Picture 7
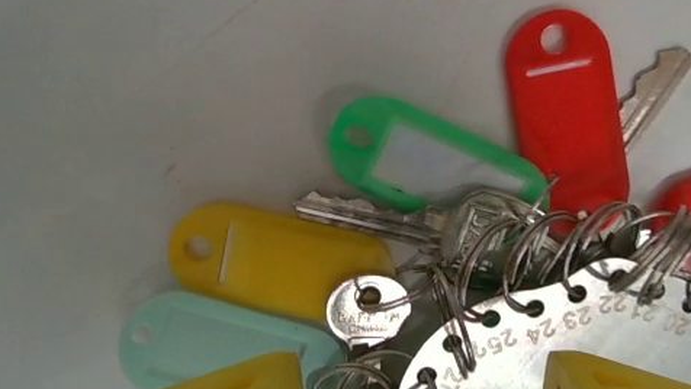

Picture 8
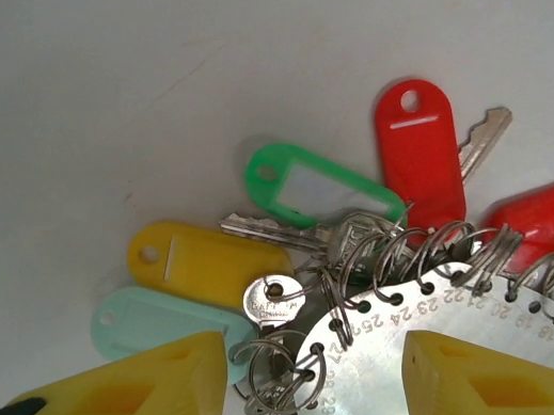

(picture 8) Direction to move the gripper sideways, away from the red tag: left.
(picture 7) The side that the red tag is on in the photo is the right.
